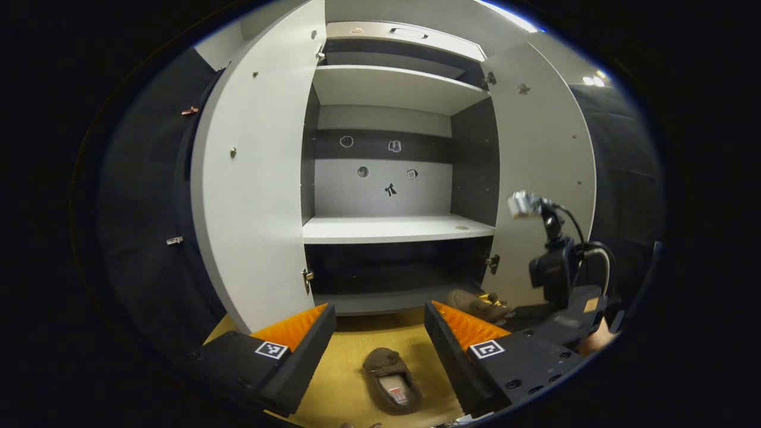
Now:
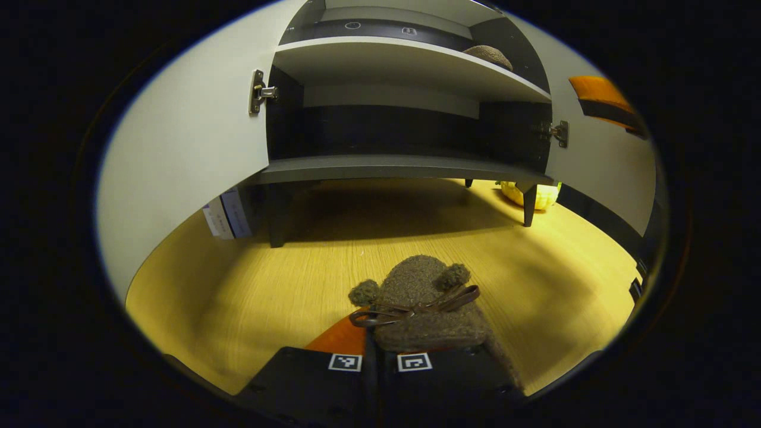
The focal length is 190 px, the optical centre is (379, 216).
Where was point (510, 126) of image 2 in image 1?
[465, 247]
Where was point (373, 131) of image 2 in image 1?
[367, 253]
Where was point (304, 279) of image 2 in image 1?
[335, 352]
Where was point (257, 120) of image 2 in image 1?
[308, 291]
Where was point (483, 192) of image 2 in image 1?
hidden
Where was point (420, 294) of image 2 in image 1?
[383, 361]
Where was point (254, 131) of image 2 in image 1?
[309, 297]
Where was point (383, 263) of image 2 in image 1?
[372, 345]
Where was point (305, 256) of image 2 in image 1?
[333, 341]
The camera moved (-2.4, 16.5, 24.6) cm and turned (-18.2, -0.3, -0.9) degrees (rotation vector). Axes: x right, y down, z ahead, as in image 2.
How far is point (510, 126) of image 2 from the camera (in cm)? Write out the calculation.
Match in image 1: (465, 247)
Lens distortion: too large to triangulate
Estimated depth ≈ 30.6 cm
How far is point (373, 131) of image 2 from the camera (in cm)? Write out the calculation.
Match in image 1: (367, 253)
Lens distortion: too large to triangulate
Estimated depth ≈ 41.2 cm
